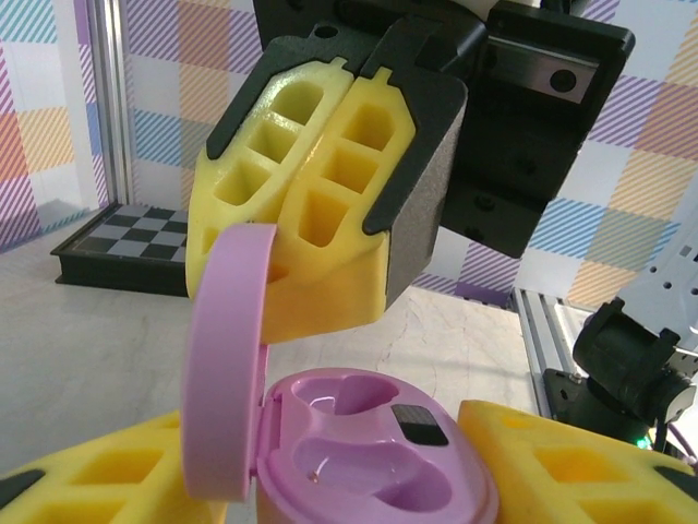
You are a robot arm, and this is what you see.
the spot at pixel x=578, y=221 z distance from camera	65.0 cm
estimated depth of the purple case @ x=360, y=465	7.0 cm
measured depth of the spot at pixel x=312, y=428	7.4 cm
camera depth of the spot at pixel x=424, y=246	11.7 cm
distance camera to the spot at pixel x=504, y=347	56.0 cm
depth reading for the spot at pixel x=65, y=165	69.2 cm
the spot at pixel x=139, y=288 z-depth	54.3 cm
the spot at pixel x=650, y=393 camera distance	34.1 cm
